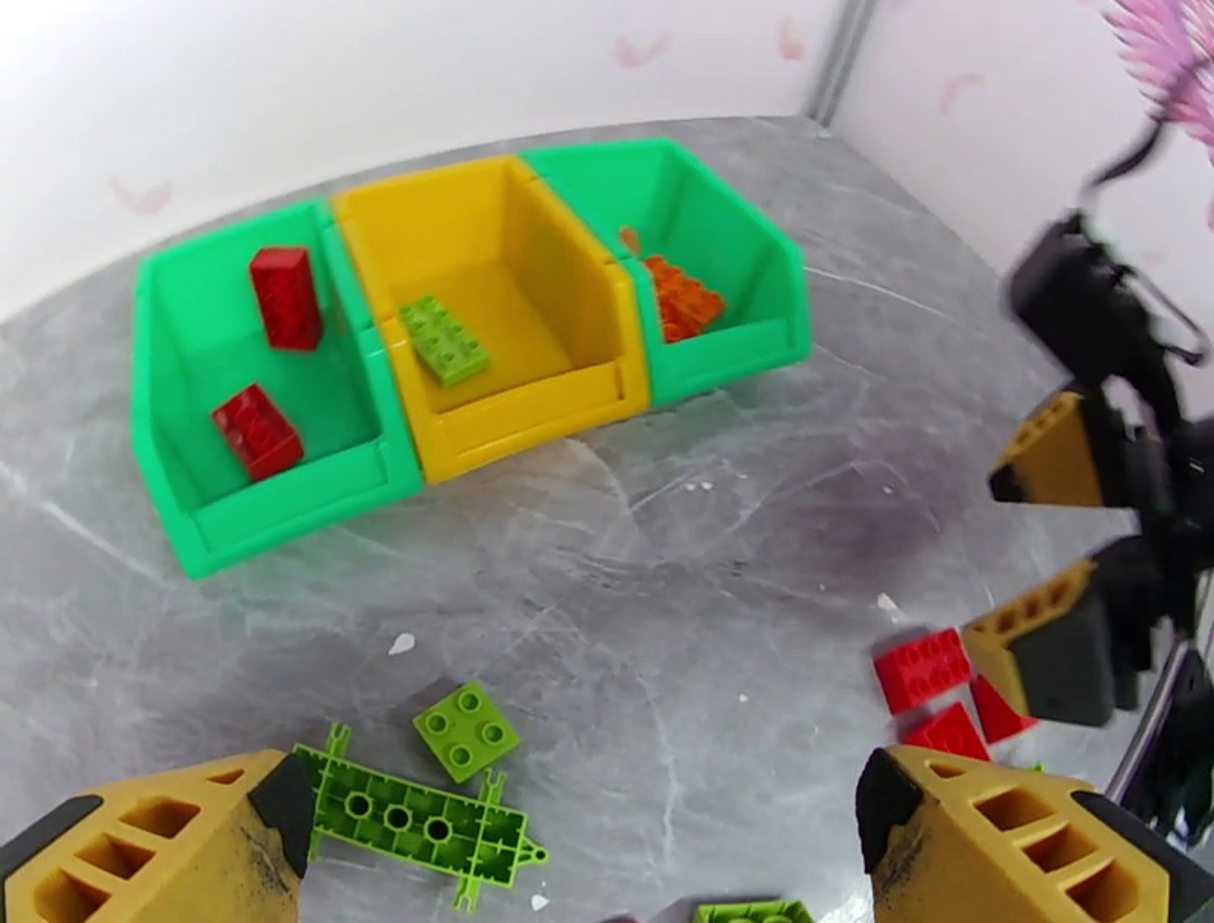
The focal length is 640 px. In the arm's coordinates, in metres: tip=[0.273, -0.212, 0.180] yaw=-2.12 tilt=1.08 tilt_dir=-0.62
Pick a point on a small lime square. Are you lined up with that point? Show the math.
Small lime square: at (465, 730)
Going straight down, the gripper lands at: (533, 834)
Offset right in the picture ≈ -0.029 m
Offset up in the picture ≈ 0.041 m
Picture right, in the arm's axes = (cos(yaw), sin(yaw)) = (cos(-2.12), sin(-2.12)) = (-0.522, -0.853)
Picture up, in the arm's axes = (-sin(yaw), cos(yaw)) = (0.853, -0.522)
Move = offset right · picture right + offset up · picture up = -0.029 · (-0.522, -0.853) + 0.041 · (0.853, -0.522) = (0.050, 0.003) m
Target = tip + move = (0.273, -0.212) + (0.050, 0.003) = (0.323, -0.209) m
Length of the move = √(0.050² + 0.003²) = 0.050 m
Lined up (within 0.02 m)? 0.050 ≥ 0.02, so no
